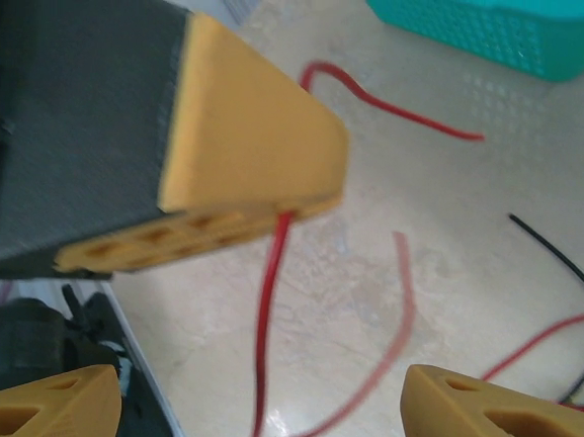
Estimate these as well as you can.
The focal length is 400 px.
From the fingertips, how far forward (along the gripper axis) is the teal basket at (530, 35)?
(A) 35in
(B) 17in
(C) 9in
(D) 70in
Answer:
(C)
Q: lateral offset of the teal basket from the end effector's fingertips.
(A) 7in right
(B) 7in left
Answer:
(A)
Need the vertical delta between the gripper's pointing axis and the teal basket in gripper coordinates.
(A) 3in up
(B) 3in down
Answer:
(A)
